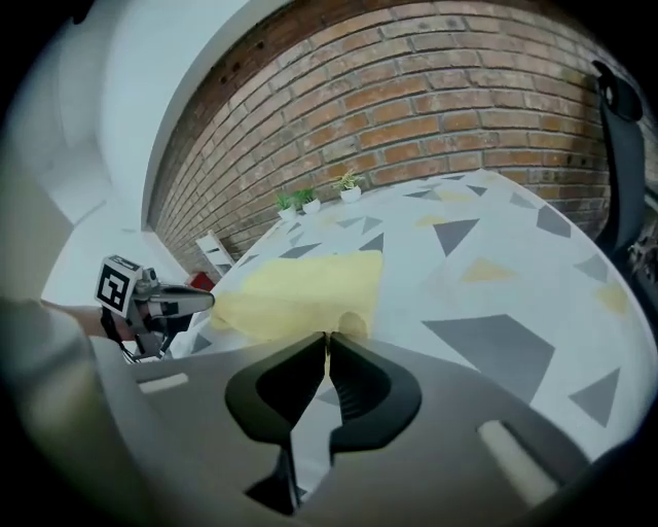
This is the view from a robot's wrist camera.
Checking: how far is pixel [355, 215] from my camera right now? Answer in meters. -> Approx. 0.368 meters
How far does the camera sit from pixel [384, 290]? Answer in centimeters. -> Approx. 17.2 centimeters
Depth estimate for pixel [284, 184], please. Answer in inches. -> Approx. 21.6 inches
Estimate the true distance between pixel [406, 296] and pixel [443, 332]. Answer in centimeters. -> Approx. 5.3 centimeters
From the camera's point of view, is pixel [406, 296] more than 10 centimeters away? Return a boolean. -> True
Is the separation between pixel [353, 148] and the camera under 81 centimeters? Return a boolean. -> True
